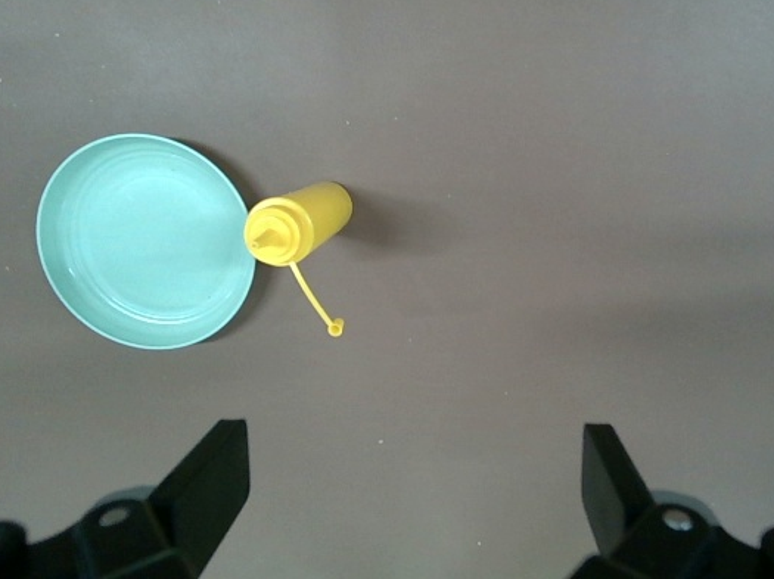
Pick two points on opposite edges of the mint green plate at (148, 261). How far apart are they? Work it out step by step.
Physical span ≈ 19.8 cm
Opposite edges: (126, 135), (161, 348)
Span in pixels = √((161 − 126)² + (348 − 135)²) = 216 px
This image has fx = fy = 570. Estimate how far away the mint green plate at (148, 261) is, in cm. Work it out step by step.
Distance = focal length × physical span ÷ span in pixels = 570 × 19.8 ÷ 216 = 52.2 cm
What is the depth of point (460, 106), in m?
0.502
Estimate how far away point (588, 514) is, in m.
0.136
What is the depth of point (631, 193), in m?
0.513
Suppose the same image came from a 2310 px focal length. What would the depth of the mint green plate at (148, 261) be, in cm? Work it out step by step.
Distance = focal length × physical span ÷ span in pixels = 2310 × 19.8 ÷ 216 = 211.8 cm
